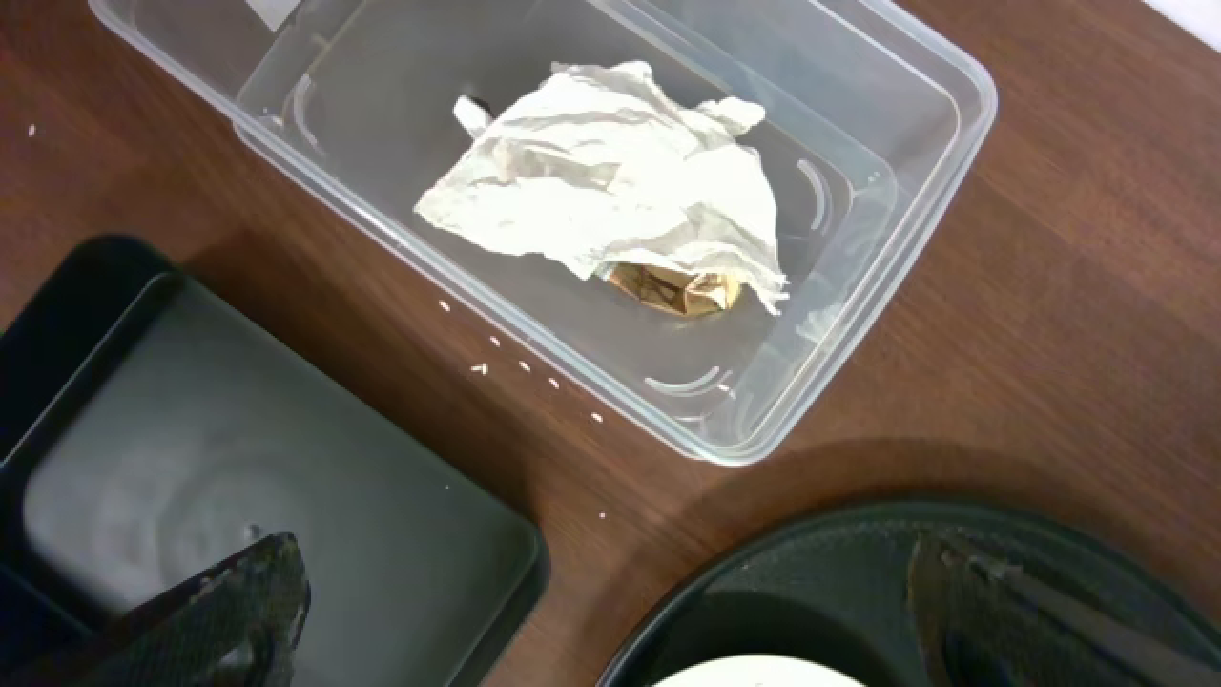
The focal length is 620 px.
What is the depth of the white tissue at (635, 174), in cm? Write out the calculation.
Physical size: about 14.6 cm
Edge pixels: (474, 144), (772, 200)
Apparent size = sqrt((772 - 474)^2 + (200 - 144)^2) = 303 px
Distance = focal length * physical size / apparent size = 620 * 14.6 / 303 = 29.9 cm
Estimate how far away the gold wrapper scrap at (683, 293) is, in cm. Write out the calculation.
Physical size: about 6.1 cm
Edge pixels: (610, 283), (735, 300)
Apparent size = sqrt((735 - 610)^2 + (300 - 283)^2) = 126 px
Distance = focal length * physical size / apparent size = 620 * 6.1 / 126 = 30.0 cm
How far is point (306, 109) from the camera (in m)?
0.342
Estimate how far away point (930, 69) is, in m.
0.249
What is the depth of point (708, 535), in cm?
31.7
